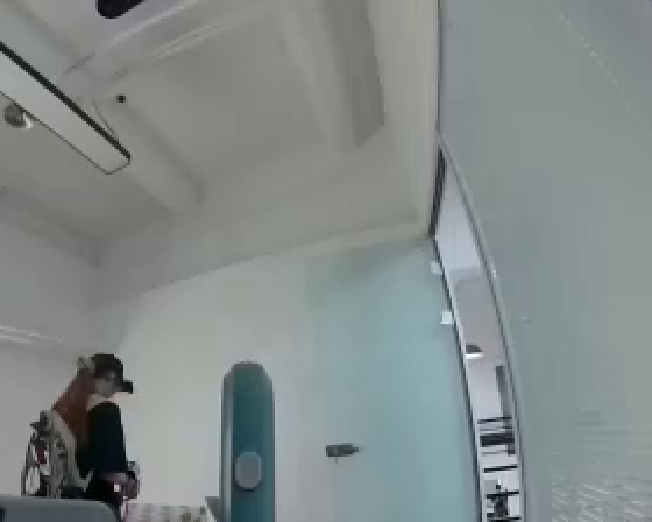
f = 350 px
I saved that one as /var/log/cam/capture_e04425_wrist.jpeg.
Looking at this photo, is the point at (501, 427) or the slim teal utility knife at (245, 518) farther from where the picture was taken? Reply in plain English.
The point at (501, 427) is the more distant one.
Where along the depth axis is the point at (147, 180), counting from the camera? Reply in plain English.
Somewhere near 9.1 ft.
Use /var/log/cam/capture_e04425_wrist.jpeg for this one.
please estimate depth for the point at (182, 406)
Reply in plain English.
That's 7.9 ft.
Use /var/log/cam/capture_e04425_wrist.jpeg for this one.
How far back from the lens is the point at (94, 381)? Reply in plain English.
It's about 4.0 ft away.
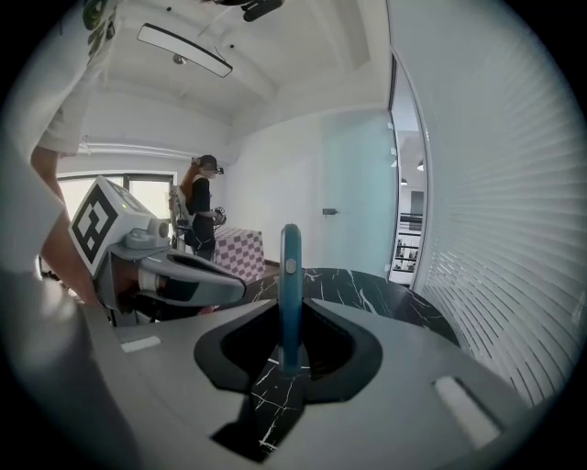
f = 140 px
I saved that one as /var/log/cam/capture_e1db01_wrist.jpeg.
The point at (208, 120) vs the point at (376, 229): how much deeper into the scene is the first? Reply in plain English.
Around 2.0 ft deeper.
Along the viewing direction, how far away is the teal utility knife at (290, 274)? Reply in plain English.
Estimated at 0.3 ft.
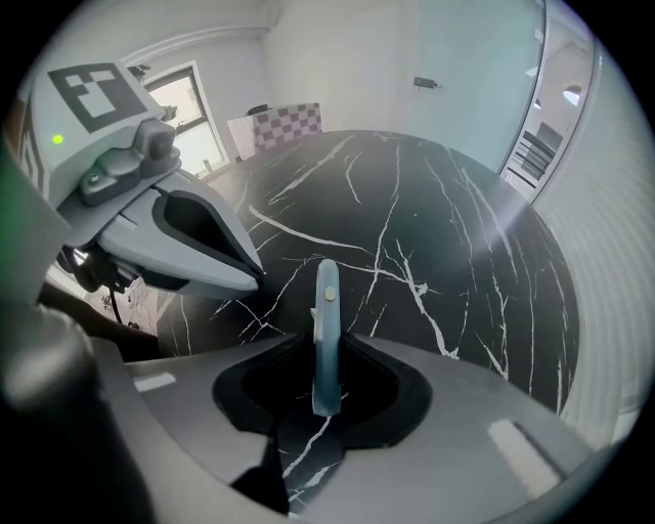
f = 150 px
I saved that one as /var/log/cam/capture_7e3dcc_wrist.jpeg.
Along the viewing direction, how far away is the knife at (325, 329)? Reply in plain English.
Around 0.3 ft.
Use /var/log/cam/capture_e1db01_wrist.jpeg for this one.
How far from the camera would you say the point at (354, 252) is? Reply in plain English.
Close to 5.7 ft.
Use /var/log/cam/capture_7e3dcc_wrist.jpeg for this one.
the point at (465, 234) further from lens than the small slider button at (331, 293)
Yes
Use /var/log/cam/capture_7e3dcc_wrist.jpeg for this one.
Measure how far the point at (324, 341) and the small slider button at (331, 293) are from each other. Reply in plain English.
About 0.1 ft.
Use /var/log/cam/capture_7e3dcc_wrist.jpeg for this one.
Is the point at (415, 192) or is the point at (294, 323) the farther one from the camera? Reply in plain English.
It would be the point at (415, 192).
